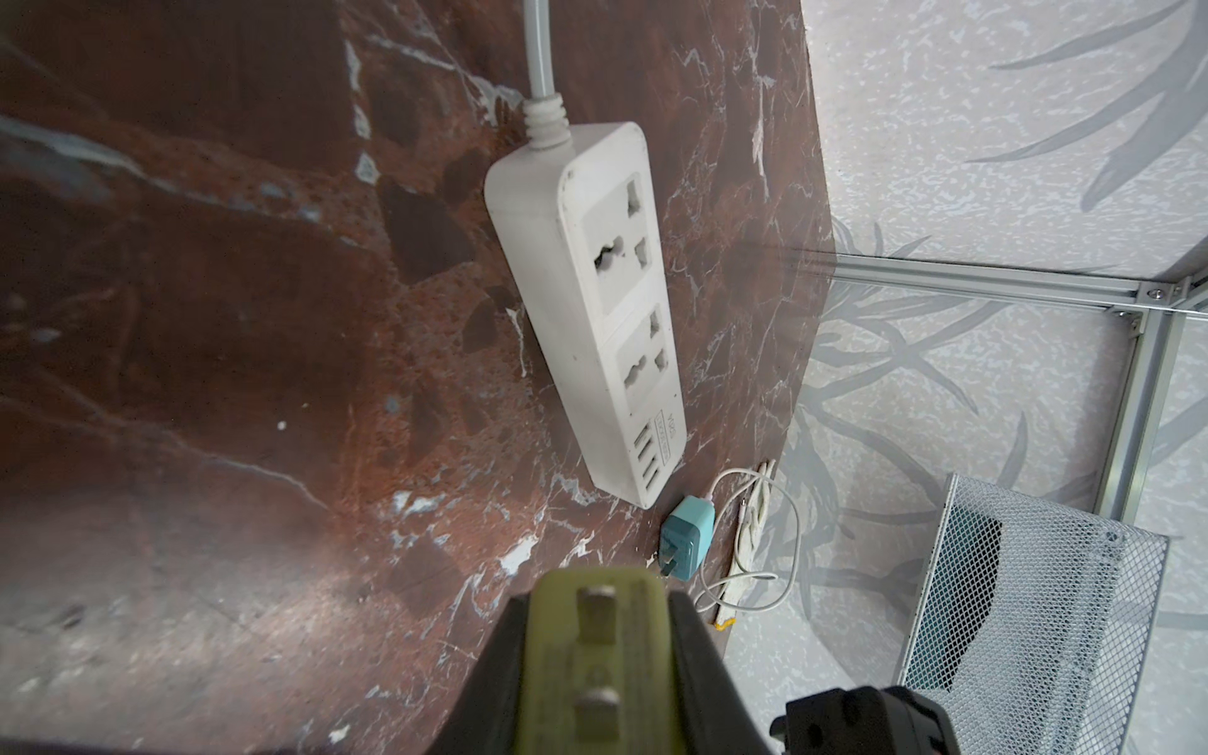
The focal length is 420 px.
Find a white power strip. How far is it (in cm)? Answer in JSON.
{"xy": [587, 313], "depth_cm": 13.8}
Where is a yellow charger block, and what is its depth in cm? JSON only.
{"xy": [596, 659], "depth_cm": 7.5}
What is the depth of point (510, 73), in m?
0.130
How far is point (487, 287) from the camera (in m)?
0.142
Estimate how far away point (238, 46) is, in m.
0.082
